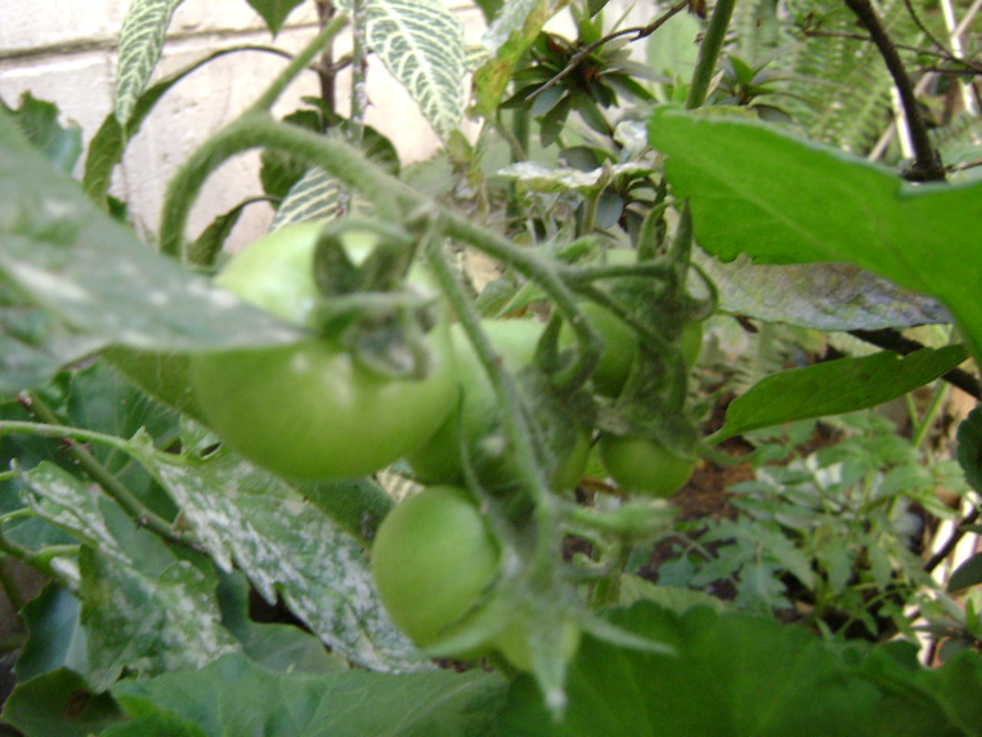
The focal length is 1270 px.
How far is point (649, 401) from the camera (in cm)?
29.5
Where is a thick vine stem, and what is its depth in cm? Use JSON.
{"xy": [508, 416], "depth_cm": 25.9}
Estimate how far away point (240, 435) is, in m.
0.25
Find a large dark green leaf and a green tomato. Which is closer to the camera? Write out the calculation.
Large dark green leaf: pixel (837, 389), depth ≈ 38.2 cm
Green tomato: pixel (313, 378), depth ≈ 24.2 cm
Compare the depths: 24.2 < 38.2
Answer: green tomato
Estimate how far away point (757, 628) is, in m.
0.29
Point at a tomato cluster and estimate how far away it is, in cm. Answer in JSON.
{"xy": [413, 427], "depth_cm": 25.5}
